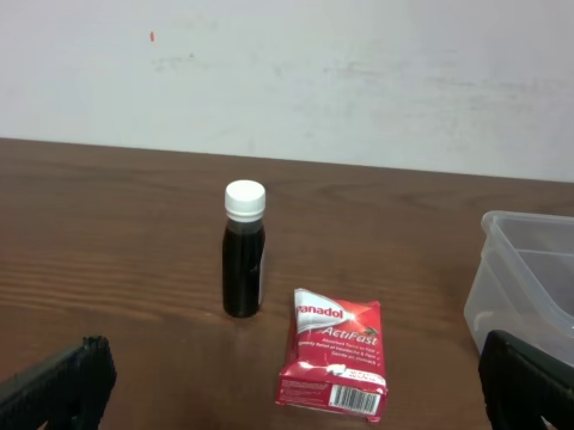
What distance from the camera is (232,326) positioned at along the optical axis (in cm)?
31.8

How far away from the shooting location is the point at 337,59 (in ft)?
1.710

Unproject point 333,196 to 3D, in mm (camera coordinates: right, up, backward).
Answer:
(62, 25, -522)

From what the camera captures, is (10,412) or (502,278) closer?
(10,412)

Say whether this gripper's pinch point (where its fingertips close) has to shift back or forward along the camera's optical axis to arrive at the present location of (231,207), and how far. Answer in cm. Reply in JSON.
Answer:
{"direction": "forward", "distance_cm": 18.4}

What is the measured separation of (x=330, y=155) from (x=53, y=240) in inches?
15.13

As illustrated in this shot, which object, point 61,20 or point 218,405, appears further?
point 61,20

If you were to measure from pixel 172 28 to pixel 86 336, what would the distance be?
15.65 inches

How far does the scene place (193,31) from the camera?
1.663ft

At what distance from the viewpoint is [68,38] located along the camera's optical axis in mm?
516

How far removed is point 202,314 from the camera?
1.068ft

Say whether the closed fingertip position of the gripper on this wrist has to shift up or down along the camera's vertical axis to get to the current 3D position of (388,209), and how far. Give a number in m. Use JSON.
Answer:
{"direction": "up", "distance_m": 0.041}

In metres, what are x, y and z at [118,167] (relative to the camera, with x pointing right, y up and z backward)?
(-0.238, 0.067, -0.550)

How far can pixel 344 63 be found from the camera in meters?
0.524

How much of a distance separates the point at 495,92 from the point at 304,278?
39.7cm

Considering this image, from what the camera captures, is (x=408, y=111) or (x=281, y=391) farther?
(x=408, y=111)

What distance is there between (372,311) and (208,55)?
40.5cm

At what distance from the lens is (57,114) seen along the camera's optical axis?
57.2 centimetres

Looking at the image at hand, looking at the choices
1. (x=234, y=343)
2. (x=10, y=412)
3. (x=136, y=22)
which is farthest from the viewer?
(x=136, y=22)

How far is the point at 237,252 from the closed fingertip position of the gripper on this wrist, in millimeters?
201

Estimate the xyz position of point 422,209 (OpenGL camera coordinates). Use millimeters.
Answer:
(177, 7, -507)

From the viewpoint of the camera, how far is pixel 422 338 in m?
0.321

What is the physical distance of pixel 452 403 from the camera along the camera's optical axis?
272 mm

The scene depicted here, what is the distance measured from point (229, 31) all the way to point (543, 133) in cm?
47.4

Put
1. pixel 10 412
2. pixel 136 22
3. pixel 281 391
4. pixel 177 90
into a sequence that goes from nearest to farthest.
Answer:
1. pixel 10 412
2. pixel 281 391
3. pixel 136 22
4. pixel 177 90

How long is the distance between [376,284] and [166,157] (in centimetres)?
37.7

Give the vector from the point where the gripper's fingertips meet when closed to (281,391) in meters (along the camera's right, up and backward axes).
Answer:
(-0.003, -0.082, -0.160)
